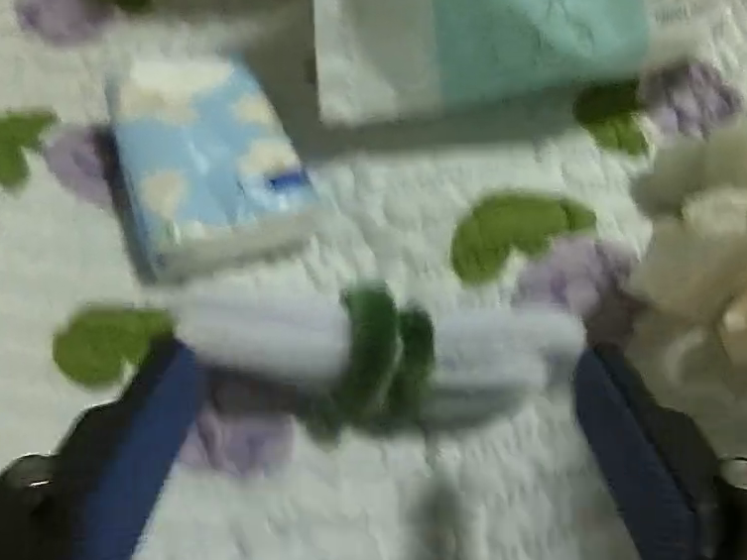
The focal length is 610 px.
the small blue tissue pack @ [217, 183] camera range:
17.4 cm
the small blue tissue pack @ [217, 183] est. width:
5.3 cm
